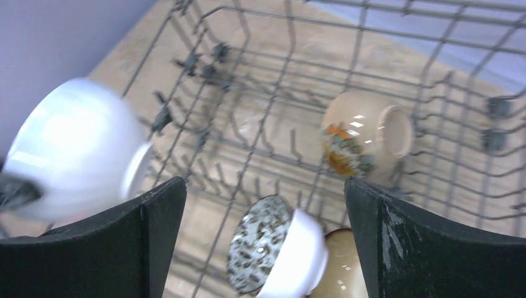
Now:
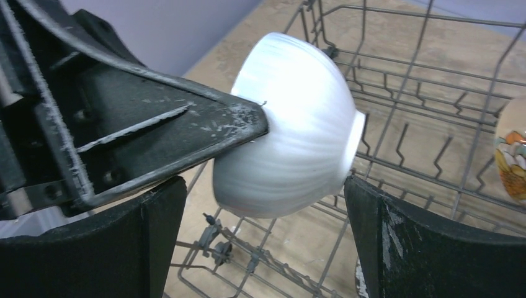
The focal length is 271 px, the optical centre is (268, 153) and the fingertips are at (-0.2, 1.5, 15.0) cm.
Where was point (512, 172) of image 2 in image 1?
[333, 157]
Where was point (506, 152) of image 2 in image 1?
[328, 141]
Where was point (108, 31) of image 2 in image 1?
out of view
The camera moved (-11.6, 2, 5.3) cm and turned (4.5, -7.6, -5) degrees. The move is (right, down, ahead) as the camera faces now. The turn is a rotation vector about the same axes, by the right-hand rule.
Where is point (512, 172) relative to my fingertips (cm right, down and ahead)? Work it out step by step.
Match in image 1: (333, 157)
Lens distortion: small
Corrected for the turn = (333, 157) rotated by (-4.5, 7.6, 5) degrees = (371, 187)
Disparity in x = 371 − 512 = -141 px
Pixels from centre = 371 − 268 = 103 px
Depth = (focal length × move right − pixels from centre × move ahead) / disparity = (271 × (-11.6) − 103 × 5.3) / (-141) = (-3143.6 − 545.9) / (-141) = -3689.5 / (-141) = 26.2 cm
Right of the camera ≈ 24.0 cm
Down from the camera ≈ 1.9 cm
Offset = (right, down, depth) − fingertips = (24.0, 1.9, 26.2) − (-0.2, 1.5, 15.0) = (24.2, 0.4, 11.2) cm
Between the fingers? no
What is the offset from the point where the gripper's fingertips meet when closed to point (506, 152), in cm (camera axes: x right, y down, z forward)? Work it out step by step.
Match in image 1: (328, 141)
Lens distortion: small
Corrected for the turn = (328, 141) rotated by (-4.5, 7.6, 5) degrees = (367, 169)
Disparity in x = 367 − 506 = -139 px
Pixels from centre = 367 − 268 = 99 px
Depth = (focal length × move right − pixels from centre × move ahead) / disparity = (271 × (-11.6) − 99 × 5.3) / (-139) = (-3143.6 − 524.7) / (-139) = -3668.3 / (-139) = 26.4 cm
Right of the camera ≈ 23.7 cm
Down from the camera ≈ -0.1 cm
Offset = (right, down, depth) − fingertips = (23.7, -0.1, 26.4) − (-0.2, 1.5, 15.0) = (23.9, -1.6, 11.4) cm
Between the fingers? no
